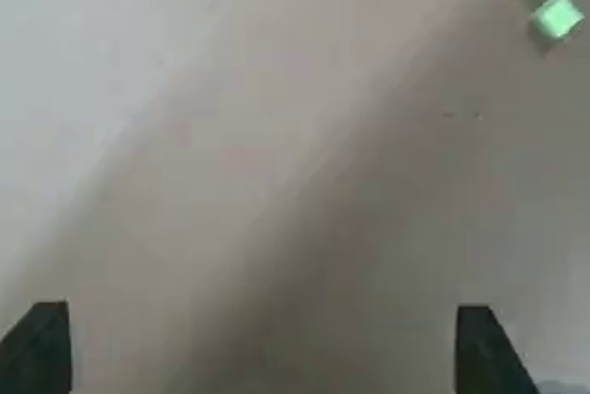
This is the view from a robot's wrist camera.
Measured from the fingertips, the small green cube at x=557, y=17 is 37.0 centimetres away.
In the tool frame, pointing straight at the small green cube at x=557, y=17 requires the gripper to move up.
